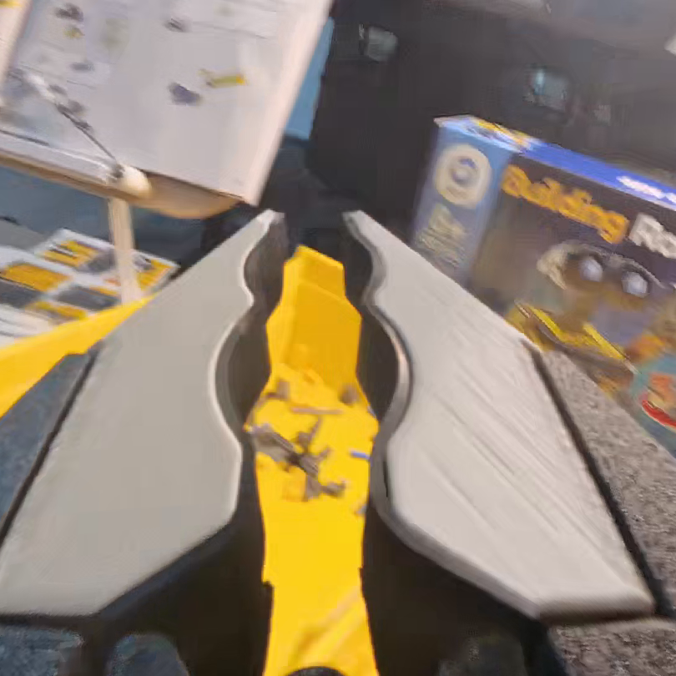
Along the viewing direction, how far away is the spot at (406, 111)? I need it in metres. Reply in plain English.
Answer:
Relative to the camera, the spot at (406, 111) sits at a depth of 2.234 metres.
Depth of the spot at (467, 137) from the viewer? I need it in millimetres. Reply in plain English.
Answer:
Seen from the camera, the spot at (467, 137) lies at a depth of 485 millimetres.
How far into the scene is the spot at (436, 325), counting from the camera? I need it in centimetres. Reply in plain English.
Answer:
The camera is separated from the spot at (436, 325) by 10.1 centimetres.
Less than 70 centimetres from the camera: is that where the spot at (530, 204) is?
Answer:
Yes
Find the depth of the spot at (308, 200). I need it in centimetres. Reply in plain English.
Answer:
Seen from the camera, the spot at (308, 200) lies at a depth of 315.9 centimetres.
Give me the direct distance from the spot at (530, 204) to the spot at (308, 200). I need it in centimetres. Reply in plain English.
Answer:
distance from the spot at (530, 204) to the spot at (308, 200) is roughly 276.7 centimetres
